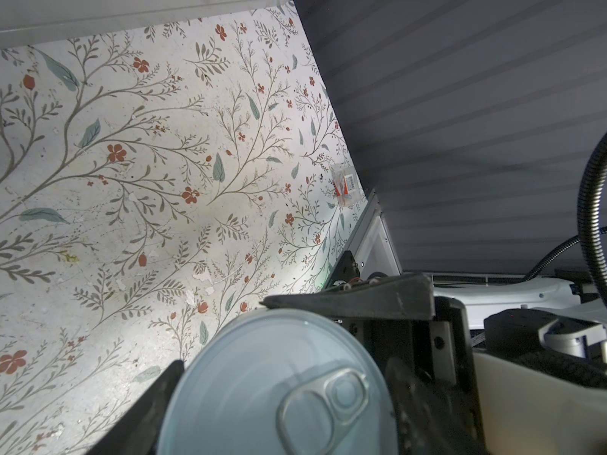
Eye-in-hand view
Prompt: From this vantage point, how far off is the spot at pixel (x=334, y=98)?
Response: 57.8 cm

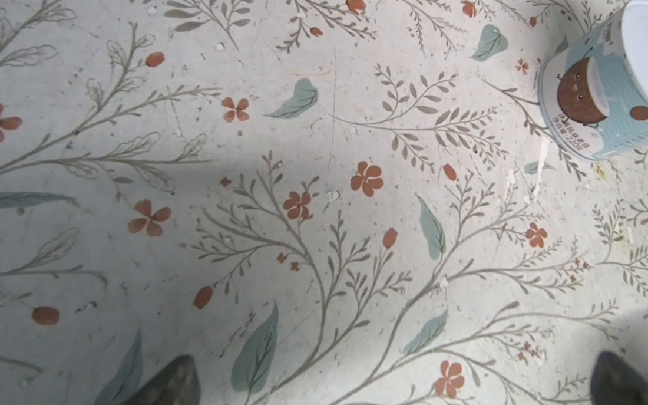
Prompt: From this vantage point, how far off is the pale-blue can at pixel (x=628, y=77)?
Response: 17.2 cm

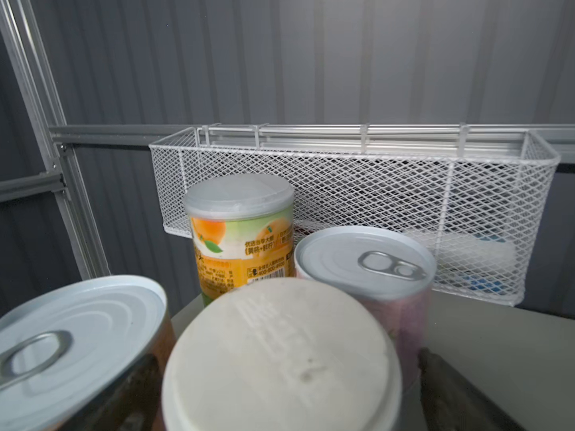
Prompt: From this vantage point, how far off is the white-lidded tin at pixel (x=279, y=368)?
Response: 7.0 cm

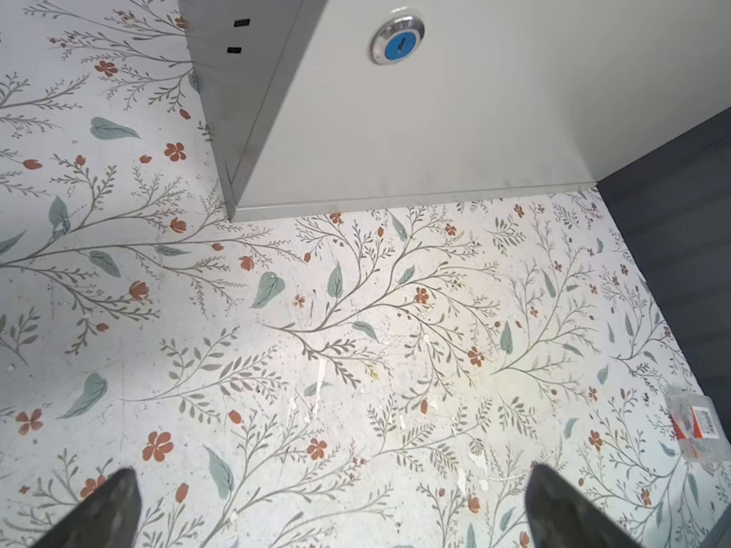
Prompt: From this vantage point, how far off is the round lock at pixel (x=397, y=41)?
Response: 18.4 cm

